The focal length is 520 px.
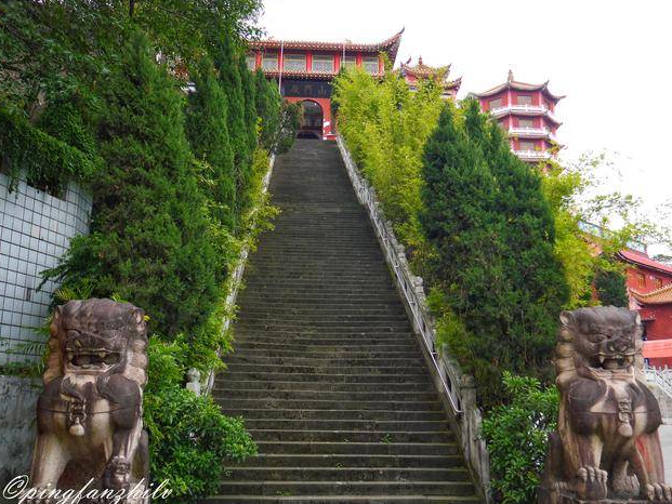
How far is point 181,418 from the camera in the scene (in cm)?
492

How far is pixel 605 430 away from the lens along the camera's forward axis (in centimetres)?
389

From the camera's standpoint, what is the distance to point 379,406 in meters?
7.05

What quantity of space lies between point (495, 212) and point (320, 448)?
3869 mm

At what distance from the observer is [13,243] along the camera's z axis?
5.83m

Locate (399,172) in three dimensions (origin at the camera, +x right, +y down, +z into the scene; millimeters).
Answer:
(1526, -1900, 12486)

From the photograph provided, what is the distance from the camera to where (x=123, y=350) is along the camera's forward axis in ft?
12.4

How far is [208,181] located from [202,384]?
9.58ft

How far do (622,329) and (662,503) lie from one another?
1.27m

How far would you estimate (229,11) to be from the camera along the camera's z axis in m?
8.62

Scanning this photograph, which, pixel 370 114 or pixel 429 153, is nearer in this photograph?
pixel 429 153

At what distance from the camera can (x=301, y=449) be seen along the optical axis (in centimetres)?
623

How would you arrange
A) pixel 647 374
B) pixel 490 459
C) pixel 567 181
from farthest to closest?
1. pixel 647 374
2. pixel 567 181
3. pixel 490 459

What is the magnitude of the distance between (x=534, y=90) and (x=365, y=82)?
2117 cm

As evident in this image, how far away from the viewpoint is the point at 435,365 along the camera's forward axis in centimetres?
746

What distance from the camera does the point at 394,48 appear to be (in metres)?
34.7

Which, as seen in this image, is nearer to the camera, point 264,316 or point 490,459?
point 490,459

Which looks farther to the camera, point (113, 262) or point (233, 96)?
point (233, 96)

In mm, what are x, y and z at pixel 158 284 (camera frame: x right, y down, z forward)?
(-1921, 357, 5649)

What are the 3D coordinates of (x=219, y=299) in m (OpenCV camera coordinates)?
(-1.63, 0.65, 7.26)

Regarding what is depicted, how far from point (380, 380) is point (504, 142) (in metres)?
4.45

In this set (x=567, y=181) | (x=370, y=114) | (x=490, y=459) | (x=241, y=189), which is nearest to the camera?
(x=490, y=459)

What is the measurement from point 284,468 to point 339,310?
4.03 m
